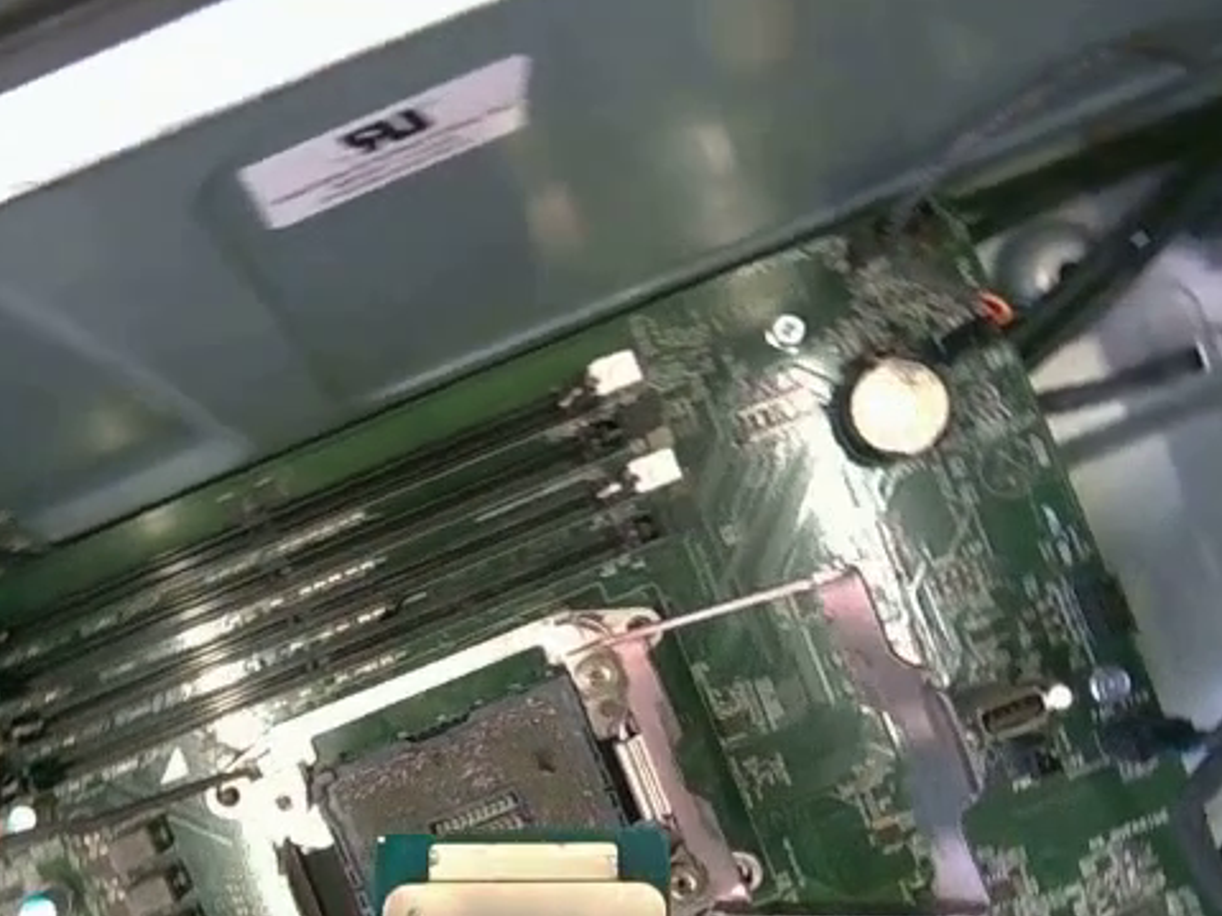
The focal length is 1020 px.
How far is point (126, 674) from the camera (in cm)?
21.5
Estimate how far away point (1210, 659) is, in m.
0.23
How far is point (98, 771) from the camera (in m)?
0.22
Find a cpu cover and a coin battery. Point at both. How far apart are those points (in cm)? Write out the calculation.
Cpu cover: pixel (912, 743), depth ≈ 21.2 cm
Coin battery: pixel (891, 404), depth ≈ 20.7 cm
Gap in the image plane ≈ 7.1 cm
Depth gap = 21.2 - 20.7 = 0.5 cm
Straight-line distance = √(gap in the image plane² + depth gap²) = √(7.1² + 0.5²) = 7.1 cm
